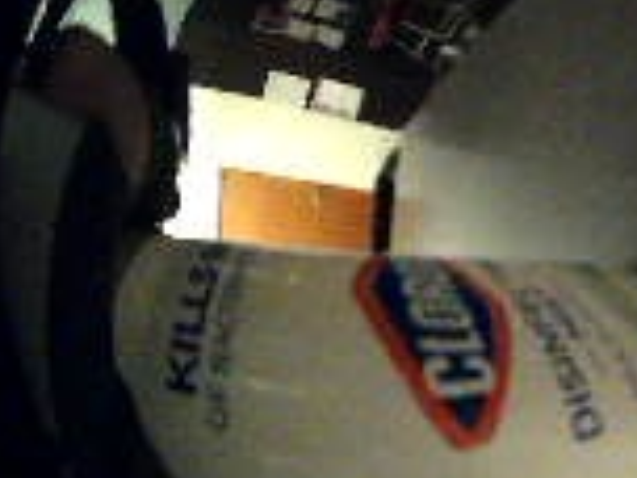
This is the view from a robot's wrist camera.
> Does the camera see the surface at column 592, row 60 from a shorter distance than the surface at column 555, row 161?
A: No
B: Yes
B
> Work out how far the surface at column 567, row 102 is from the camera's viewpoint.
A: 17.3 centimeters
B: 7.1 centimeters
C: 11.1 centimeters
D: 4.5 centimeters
C
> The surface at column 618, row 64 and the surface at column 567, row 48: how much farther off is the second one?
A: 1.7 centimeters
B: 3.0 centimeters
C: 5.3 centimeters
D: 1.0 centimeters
B
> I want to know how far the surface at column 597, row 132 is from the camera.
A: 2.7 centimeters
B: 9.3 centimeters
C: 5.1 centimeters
B
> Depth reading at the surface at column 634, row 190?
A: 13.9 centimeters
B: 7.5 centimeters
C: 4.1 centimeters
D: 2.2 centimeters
B
